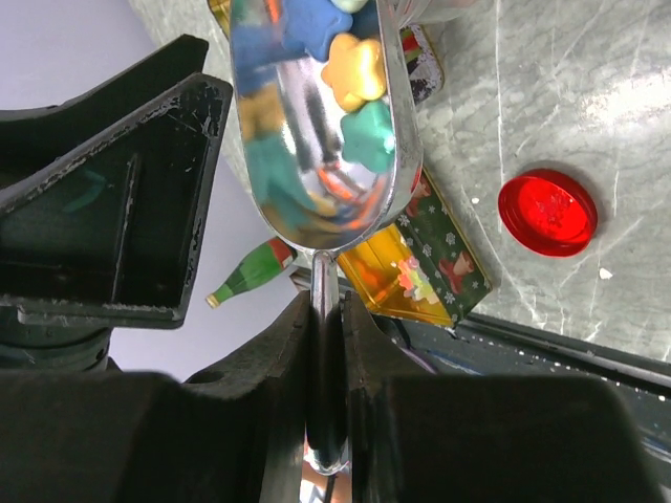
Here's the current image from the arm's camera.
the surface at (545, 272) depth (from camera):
0.320 metres
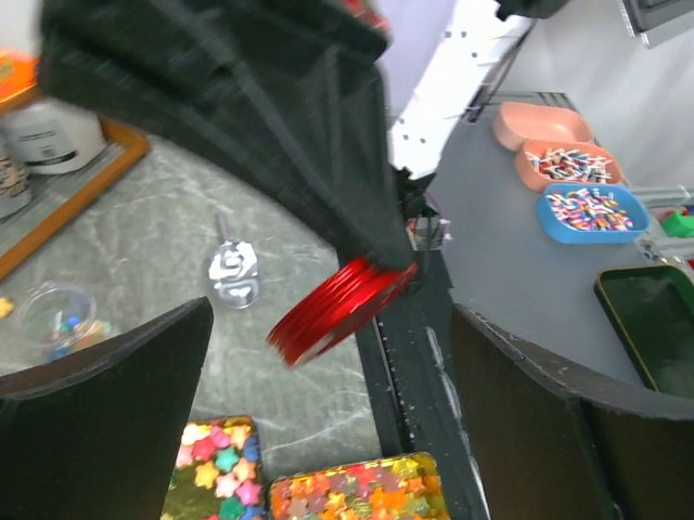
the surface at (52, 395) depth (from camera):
0.071 metres
